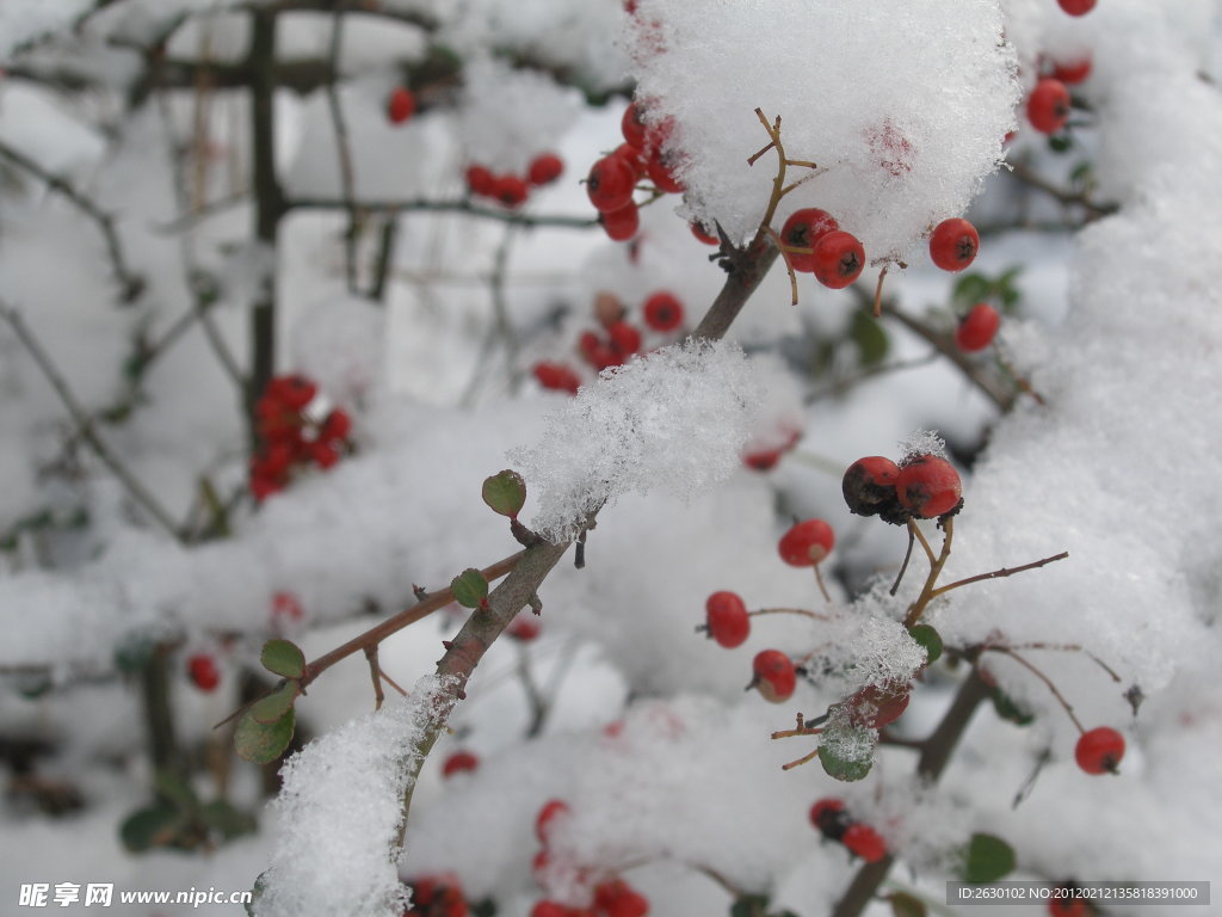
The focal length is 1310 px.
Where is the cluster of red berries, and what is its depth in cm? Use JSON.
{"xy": [612, 338], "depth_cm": 25.9}
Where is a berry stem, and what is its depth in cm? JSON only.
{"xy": [999, 573], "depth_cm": 16.1}
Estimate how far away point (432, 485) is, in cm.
27.2
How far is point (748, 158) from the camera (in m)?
0.159
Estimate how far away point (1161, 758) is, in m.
0.258
